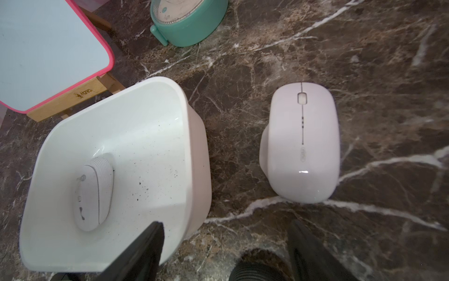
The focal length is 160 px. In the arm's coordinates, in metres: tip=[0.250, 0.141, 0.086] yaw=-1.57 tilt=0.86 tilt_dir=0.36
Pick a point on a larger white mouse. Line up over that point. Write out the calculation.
Larger white mouse: pixel (301, 143)
Spot straight below the gripper: (251, 217)
Gap right in the picture: about 0.053 m
Gap up in the picture: about 0.059 m
Picture right, in the arm's axes = (cos(yaw), sin(yaw)) = (cos(-1.57), sin(-1.57)) = (0.001, -1.000)
Picture up, in the arm's axes = (-sin(yaw), cos(yaw)) = (1.000, 0.001)
Move = gap right * picture right + gap up * picture up = 0.053 * (0.001, -1.000) + 0.059 * (1.000, 0.001) = (0.059, -0.053) m
New position = tip + move = (0.250, 0.141) + (0.059, -0.053) = (0.309, 0.088) m
Length of the move = sqrt(0.059^2 + (-0.053)^2) = 0.079 m
Lined up before the move (within 0.02 m)? 0.079 >= 0.02, so no
